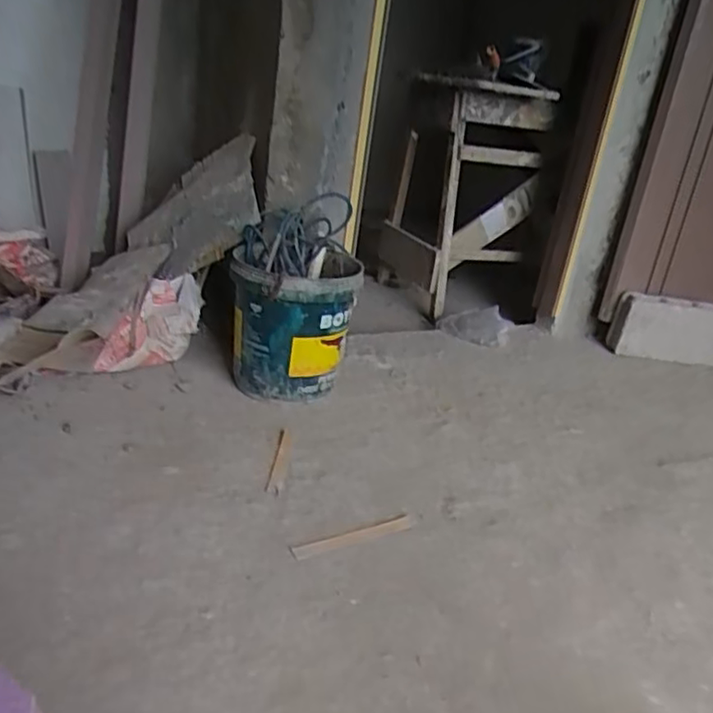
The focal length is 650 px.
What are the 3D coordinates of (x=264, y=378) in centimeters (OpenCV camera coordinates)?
(-22.3, 5.3, 159.0)

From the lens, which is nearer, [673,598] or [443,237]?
[673,598]

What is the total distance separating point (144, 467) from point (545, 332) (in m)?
1.606

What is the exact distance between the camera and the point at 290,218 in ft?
5.413

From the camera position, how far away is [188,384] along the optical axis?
164.8 cm

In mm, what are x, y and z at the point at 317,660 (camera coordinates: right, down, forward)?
(-52, 403, 865)

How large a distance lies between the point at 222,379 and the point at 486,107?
1444mm

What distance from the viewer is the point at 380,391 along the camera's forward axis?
175.2 centimetres

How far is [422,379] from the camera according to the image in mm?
1839

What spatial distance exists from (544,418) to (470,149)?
1.259m

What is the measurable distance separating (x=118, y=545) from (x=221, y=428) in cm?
38.9

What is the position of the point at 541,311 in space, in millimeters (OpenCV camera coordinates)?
(715, -173, 2520)

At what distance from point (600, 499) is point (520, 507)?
194 mm

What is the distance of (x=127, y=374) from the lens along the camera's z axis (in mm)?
1678

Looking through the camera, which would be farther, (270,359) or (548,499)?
(270,359)

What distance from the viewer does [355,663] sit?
867 mm

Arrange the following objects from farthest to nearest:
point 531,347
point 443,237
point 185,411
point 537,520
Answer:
point 443,237
point 531,347
point 185,411
point 537,520

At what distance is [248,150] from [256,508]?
1.073 meters

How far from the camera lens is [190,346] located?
1.807 m

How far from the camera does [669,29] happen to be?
83.46 inches

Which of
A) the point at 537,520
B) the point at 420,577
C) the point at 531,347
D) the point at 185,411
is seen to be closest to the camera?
the point at 420,577

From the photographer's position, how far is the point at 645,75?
2.164m

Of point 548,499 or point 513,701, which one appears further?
point 548,499
